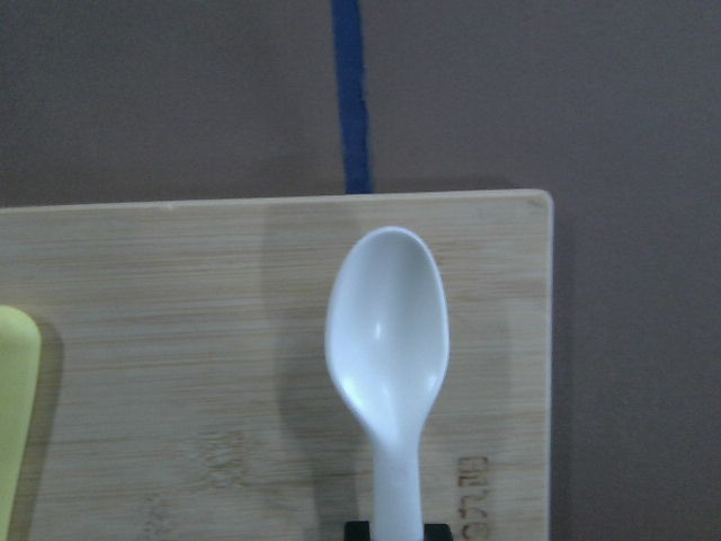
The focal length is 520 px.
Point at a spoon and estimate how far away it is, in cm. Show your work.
Position in the image: (386, 324)
Endpoints: (335, 383), (441, 383)
Apparent span = 441 − 335 = 106 px
Actual span ≈ 2.9 cm
Depth = focal length × actual span ÷ apparent span = 520 × 2.9 ÷ 106 = 14.2 cm
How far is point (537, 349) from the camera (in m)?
0.17
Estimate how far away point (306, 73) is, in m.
0.17
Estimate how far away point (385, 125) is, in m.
0.17
